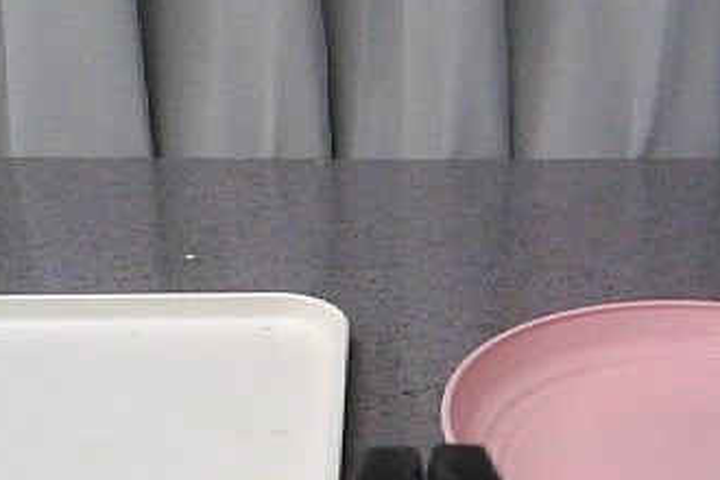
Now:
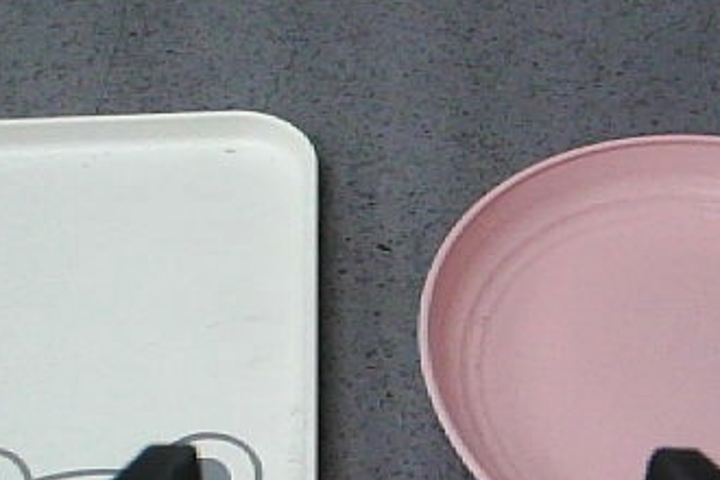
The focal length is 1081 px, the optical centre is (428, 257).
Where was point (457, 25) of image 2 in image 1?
[478, 260]
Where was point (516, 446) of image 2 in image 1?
out of view
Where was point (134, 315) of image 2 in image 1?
[166, 427]
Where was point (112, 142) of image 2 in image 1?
[160, 318]
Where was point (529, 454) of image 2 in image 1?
out of view
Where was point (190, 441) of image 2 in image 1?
out of view
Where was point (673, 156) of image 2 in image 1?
[679, 317]
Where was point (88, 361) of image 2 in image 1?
[118, 457]
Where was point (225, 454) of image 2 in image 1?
out of view
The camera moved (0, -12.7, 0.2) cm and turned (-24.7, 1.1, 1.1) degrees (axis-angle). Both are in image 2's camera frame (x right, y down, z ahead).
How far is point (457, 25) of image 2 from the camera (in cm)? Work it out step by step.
In image 1: (478, 260)
Lens distortion: small
Without the rotation = (478, 260) rotated by (24.7, -1.1, -1.1) degrees = (456, -237)
Disparity in y = -237 - 25 = -262 px
Pixels from centre = -237 - 257 = -494 px
Depth = (focal length · move down - pixels from centre · move ahead) / disparity = (1081 · (-12.7) - (-494) · 0.2) / (-262) = (-13728.7 - (-98.8)) / (-262) = -13629.9 / (-262) = 52.0 cm
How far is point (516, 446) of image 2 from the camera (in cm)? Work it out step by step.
In image 1: out of view, so can't triangulate
Estimated depth ≈ 33.8 cm
